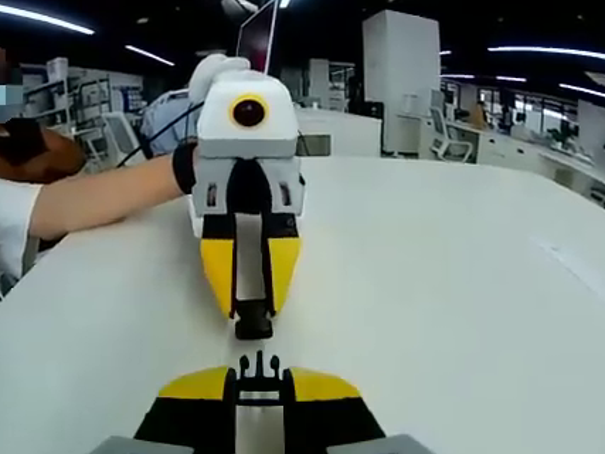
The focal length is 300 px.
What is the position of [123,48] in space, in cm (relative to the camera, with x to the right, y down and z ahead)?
(-343.7, -373.0, 447.6)

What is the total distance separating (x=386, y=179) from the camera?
1.682 feet

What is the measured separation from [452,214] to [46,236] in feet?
1.763

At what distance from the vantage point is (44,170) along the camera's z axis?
653mm

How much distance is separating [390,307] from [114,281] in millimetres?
220

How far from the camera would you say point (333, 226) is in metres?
0.321

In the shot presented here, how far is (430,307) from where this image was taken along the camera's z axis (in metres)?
0.197

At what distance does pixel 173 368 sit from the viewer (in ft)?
0.464

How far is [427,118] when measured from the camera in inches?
135.42

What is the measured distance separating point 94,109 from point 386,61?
535.0 centimetres

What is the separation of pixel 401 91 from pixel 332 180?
447.4 cm

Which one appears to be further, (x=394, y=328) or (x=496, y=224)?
(x=496, y=224)

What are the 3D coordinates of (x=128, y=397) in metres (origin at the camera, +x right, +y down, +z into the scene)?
(-0.088, 0.089, 0.117)

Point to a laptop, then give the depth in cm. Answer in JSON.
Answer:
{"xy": [258, 37], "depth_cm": 72.3}

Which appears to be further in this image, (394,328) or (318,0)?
(318,0)

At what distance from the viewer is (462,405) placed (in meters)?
0.119

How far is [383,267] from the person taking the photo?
245 mm

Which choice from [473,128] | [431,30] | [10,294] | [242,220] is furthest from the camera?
[431,30]
